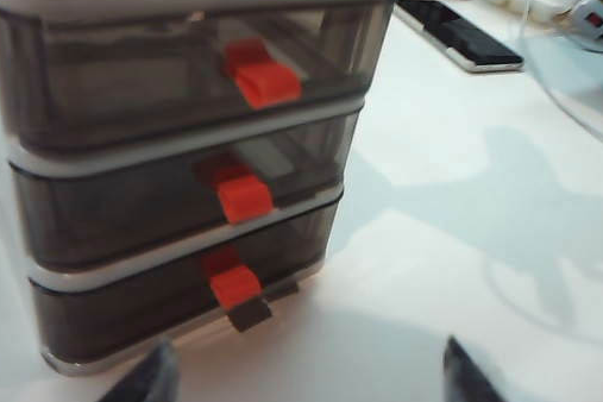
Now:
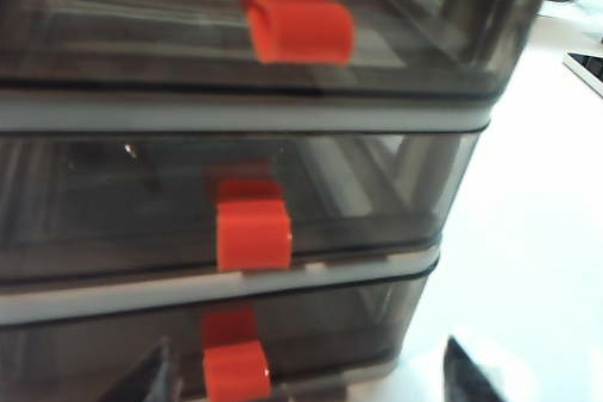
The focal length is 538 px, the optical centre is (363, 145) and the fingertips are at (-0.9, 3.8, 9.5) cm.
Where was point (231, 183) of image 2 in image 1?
[220, 171]
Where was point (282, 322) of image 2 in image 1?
[255, 250]
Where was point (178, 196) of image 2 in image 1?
[176, 186]
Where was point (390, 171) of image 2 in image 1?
[302, 142]
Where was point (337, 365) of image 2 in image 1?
[288, 270]
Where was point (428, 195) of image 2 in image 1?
[331, 152]
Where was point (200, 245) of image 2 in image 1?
[204, 213]
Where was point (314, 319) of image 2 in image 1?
[273, 243]
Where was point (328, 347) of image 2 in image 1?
[282, 260]
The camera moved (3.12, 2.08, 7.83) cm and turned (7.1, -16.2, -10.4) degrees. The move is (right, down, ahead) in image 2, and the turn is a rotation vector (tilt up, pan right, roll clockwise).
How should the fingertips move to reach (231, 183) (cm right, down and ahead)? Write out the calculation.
Match in image 1: (220, 171)
Lens distortion: small
Without the rotation = (220, 171) rotated by (-7.1, 16.2, 10.4) degrees = (366, 224)
Parallax in x = 366 - 231 = 135 px
Pixels from centre = 366 - 363 = 3 px
Depth = (focal length * move right - pixels from centre * move ahead) / parallax = (538 * 3.12 - 3 * 7.83) / 135 = (1678.56 - 23.49) / 135 = 1655.07 / 135 = 12.3 cm
Right of the camera = (x - centre x) * depth / focal length = (231 - 363) * 12.3 / 538 = -3.0 cm
Down from the camera = (y - centre y) * depth / focal length = (183 - 145) * 12.3 / 538 = 0.9 cm
From the fingertips = (right, down, depth) - fingertips = (-3.0, 0.9, 12.3) - (-0.9, 3.8, 9.5) = (-2.1, -2.9, 2.8) cm
Between the fingers? no
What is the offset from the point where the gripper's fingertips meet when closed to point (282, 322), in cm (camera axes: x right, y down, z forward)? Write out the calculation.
Match in image 1: (255, 250)
Lens distortion: small
Without the rotation = (255, 250) rotated by (-7.1, 16.2, 10.4) degrees = (384, 310)
Parallax in x = 384 - 282 = 102 px
Pixels from centre = 384 - 363 = 21 px
Depth = (focal length * move right - pixels from centre * move ahead) / parallax = (538 * 3.12 - 21 * 7.83) / 102 = (1678.56 - 164.43) / 102 = 1514.13 / 102 = 14.8 cm
Right of the camera = (x - centre x) * depth / focal length = (282 - 363) * 14.8 / 538 = -2.2 cm
Down from the camera = (y - centre y) * depth / focal length = (322 - 145) * 14.8 / 538 = 4.9 cm
From the fingertips = (right, down, depth) - fingertips = (-2.2, 4.9, 14.8) - (-0.9, 3.8, 9.5) = (-1.3, 1.1, 5.3) cm
Between the fingers? no
